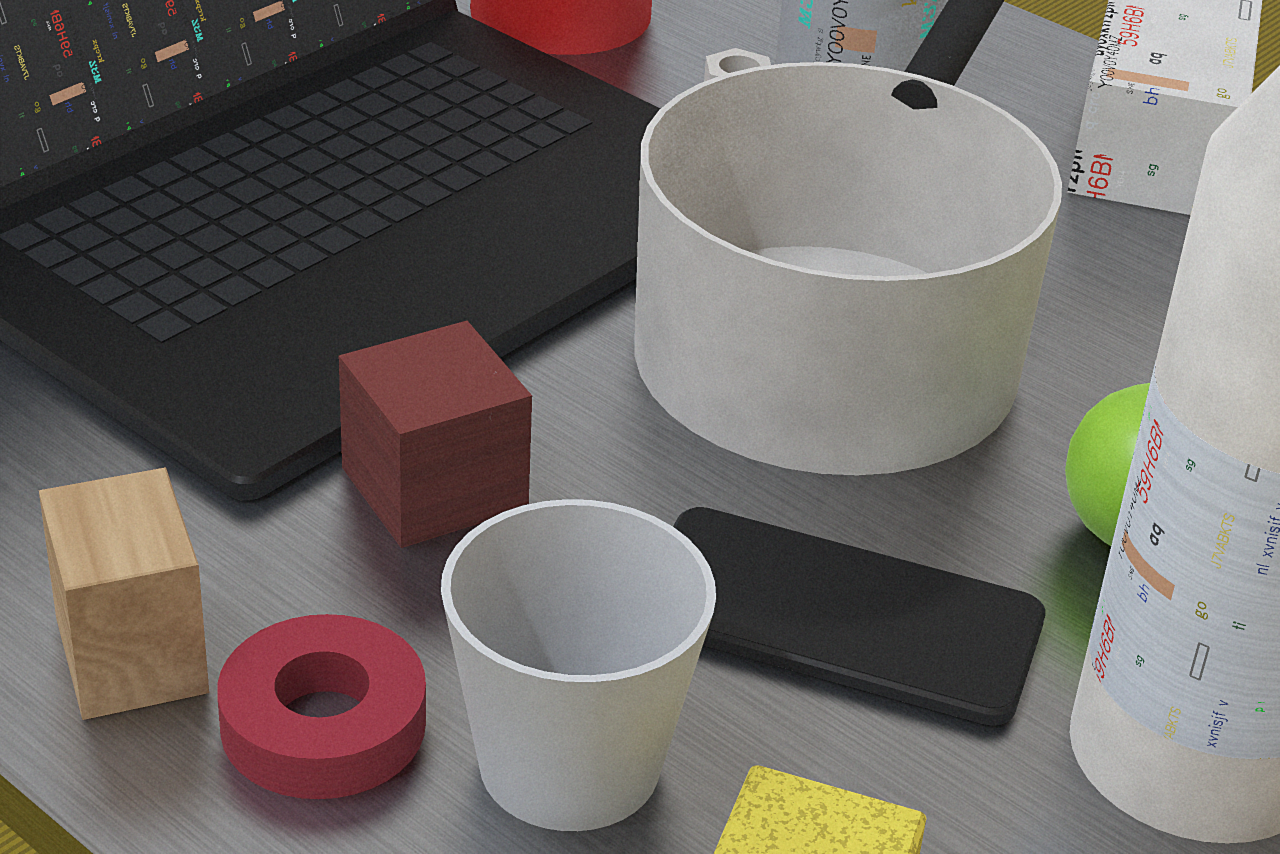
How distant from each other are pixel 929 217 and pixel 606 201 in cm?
14.8

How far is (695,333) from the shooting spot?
0.890 metres

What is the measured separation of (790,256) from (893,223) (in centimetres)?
4.8

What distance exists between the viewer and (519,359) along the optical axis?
0.952 metres

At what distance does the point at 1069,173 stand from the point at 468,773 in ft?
1.622

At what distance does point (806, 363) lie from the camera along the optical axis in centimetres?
86.9

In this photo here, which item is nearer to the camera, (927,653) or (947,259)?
(927,653)

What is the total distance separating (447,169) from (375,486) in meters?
0.238

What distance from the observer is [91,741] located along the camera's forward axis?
30.04 inches

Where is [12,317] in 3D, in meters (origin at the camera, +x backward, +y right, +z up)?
(-0.935, -0.260, 0.045)

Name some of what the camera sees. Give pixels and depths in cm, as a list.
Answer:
- cube [435, 432]: 82.7 cm
- pot [848, 210]: 101.5 cm

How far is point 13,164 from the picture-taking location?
1002 millimetres

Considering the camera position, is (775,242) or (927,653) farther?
(775,242)

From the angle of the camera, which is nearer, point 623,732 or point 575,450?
point 623,732

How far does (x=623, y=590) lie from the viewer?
2.500 ft

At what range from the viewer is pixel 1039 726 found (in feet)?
2.605

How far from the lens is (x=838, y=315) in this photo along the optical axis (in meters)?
0.853

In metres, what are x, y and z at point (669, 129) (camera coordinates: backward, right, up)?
(-0.943, 0.012, 0.124)
